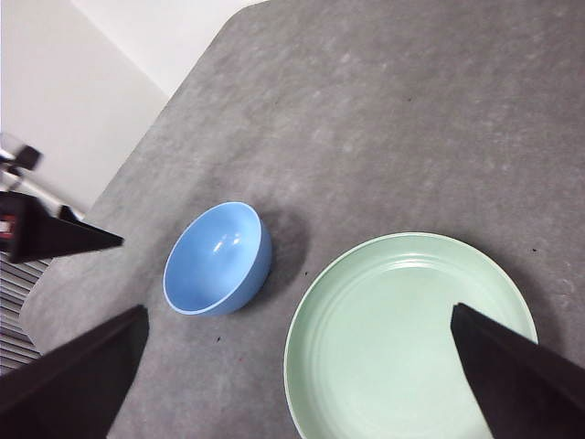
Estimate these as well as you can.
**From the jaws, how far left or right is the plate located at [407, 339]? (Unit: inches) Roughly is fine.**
right: 3

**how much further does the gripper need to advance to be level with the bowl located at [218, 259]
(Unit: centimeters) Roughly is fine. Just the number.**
35

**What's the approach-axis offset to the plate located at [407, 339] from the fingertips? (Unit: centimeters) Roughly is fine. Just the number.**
18

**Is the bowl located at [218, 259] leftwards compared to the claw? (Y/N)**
Y

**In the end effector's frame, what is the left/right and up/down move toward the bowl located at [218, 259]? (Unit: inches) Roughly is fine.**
left: 4, then down: 6

